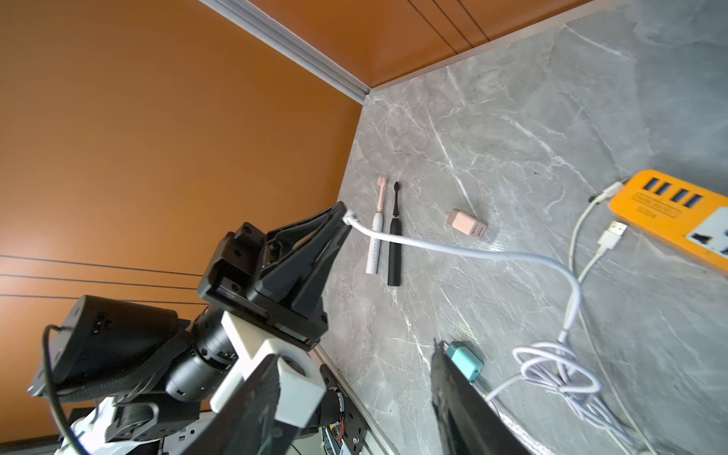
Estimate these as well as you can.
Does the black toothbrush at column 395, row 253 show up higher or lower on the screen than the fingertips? Higher.
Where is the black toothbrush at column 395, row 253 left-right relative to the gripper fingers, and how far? Right by 7.8 cm.
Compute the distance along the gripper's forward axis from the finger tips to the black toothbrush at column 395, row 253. Approximately 38.9 cm.
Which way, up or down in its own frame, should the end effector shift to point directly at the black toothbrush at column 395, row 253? Down.
